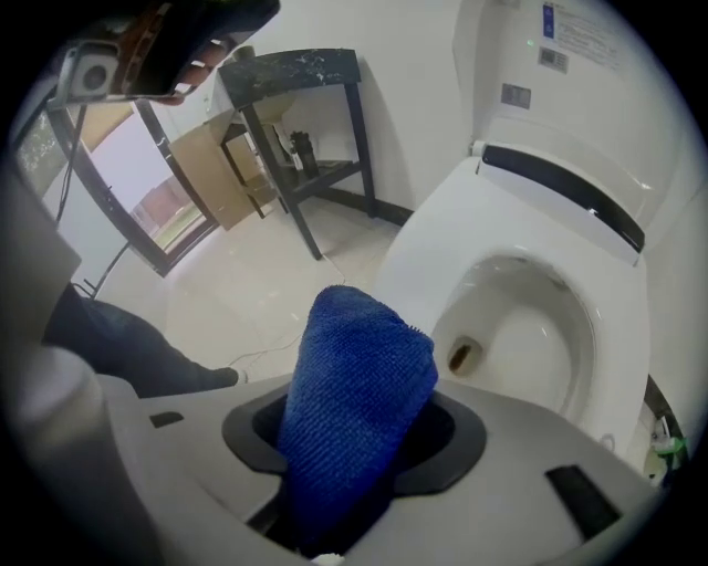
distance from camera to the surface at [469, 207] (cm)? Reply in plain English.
I'd estimate 19.8 cm.

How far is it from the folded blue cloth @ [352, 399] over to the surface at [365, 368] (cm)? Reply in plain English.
Around 1.4 cm.

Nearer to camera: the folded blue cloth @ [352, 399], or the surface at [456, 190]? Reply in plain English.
The folded blue cloth @ [352, 399].

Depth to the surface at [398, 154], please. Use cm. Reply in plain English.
I'd estimate 61.5 cm.

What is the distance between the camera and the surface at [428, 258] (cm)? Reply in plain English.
19.8 cm from the camera.

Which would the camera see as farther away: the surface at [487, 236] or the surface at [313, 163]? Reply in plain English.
The surface at [313, 163].

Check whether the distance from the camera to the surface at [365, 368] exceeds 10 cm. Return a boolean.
false

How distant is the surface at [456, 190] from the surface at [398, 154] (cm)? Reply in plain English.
58.5 cm

